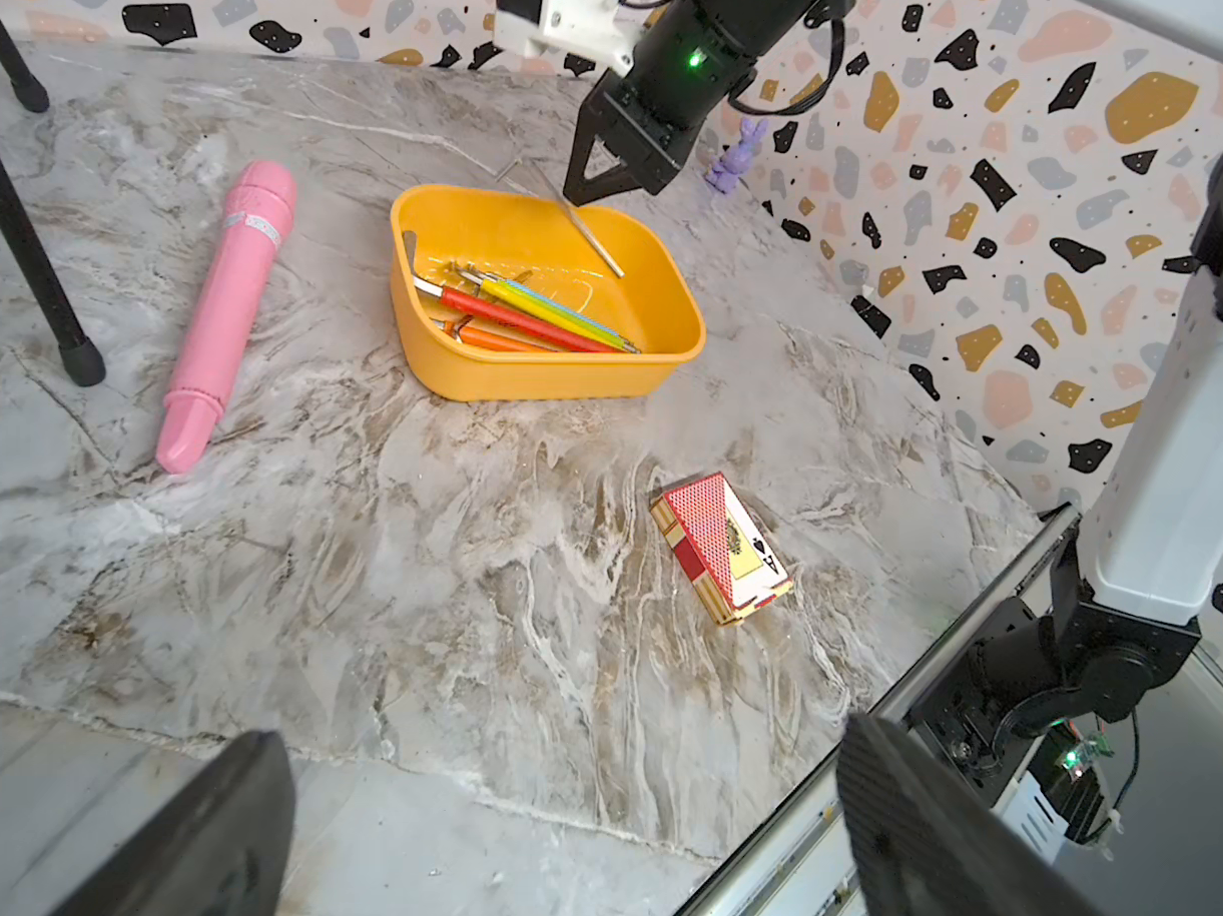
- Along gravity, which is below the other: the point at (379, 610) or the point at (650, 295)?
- It's the point at (379, 610).
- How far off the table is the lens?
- It's 0.374 m up.
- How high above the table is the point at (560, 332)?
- Its height is 0.018 m.
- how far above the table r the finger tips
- The drop is 0.278 m.
